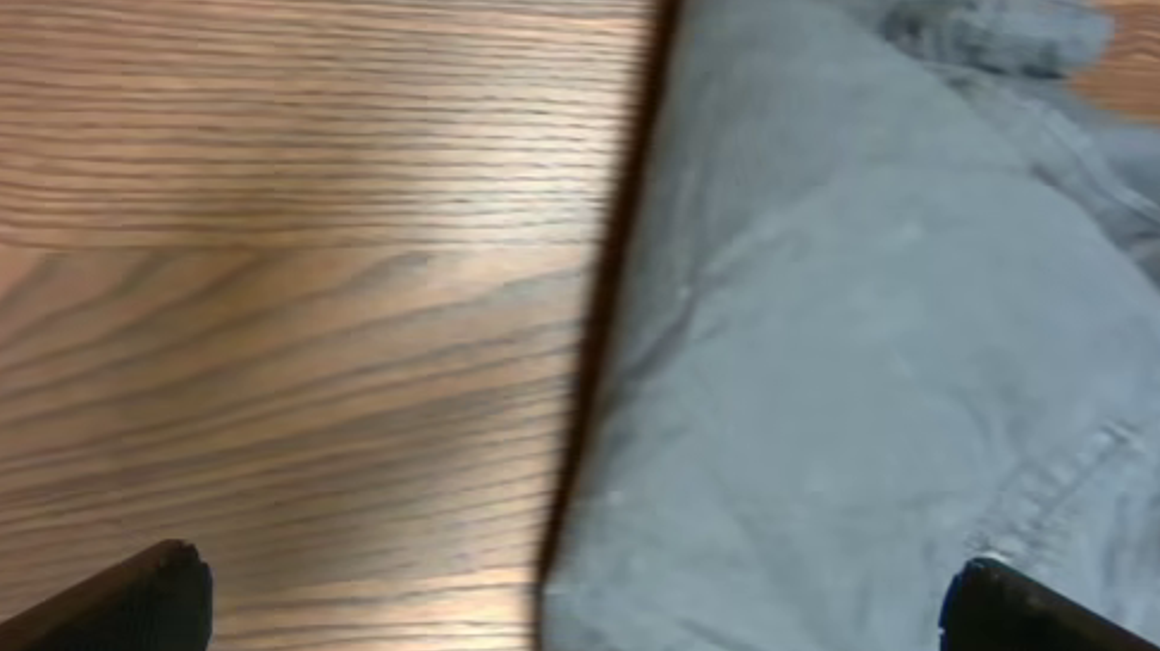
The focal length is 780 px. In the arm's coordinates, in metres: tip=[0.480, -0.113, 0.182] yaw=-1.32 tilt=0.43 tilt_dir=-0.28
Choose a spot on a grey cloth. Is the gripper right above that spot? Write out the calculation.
Grey cloth: pixel (884, 439)
Going straight down, the gripper lands at: (461, 360)
Offset right in the picture ~ 0.150 m
Offset up in the picture ~ -0.029 m
Picture right, in the arm's axes = (cos(yaw), sin(yaw)) = (cos(-1.32), sin(-1.32)) = (0.248, -0.969)
Picture up, in the arm's axes = (-sin(yaw), cos(yaw)) = (0.969, 0.248)
Move = offset right * picture right + offset up * picture up = 0.150 * (0.248, -0.969) + (-0.029) * (0.969, 0.248) = (0.009, -0.153) m
New position = tip + move = (0.480, -0.113) + (0.009, -0.153) = (0.489, -0.266) m
Length of the move = sqrt(0.009**2 + (-0.153)**2) = 0.153 m
Lined up (within 0.02 m)? 0.153 >= 0.02, so no
